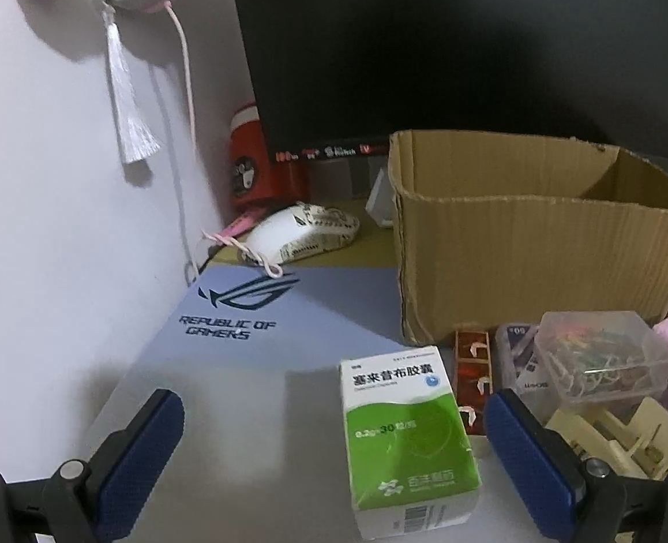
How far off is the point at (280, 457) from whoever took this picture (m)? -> About 0.167 meters
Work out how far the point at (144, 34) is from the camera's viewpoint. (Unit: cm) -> About 27.2 centimeters
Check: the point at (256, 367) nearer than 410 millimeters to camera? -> Yep
